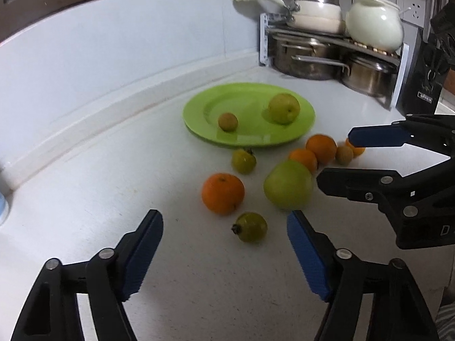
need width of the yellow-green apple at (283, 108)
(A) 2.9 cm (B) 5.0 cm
B
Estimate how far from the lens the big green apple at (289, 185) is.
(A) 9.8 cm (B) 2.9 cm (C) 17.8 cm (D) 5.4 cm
C
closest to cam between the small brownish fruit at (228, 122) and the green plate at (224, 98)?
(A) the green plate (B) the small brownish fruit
B
